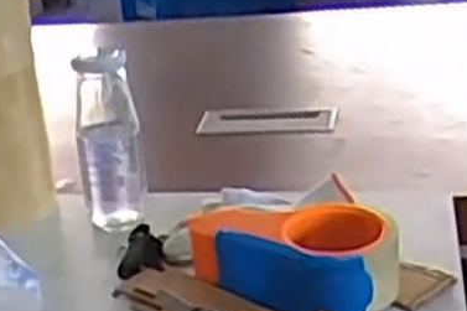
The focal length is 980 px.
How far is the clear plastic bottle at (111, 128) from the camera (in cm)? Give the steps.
Opposite edges: (99, 47), (117, 231)
Physical span ≈ 17.4 cm
Span in the image = sqrt((117 - 99)^2 + (231 - 47)^2) = 185 px
Depth = focal length * physical span / span in the image = 980 * 17.4 / 185 = 92.2 cm
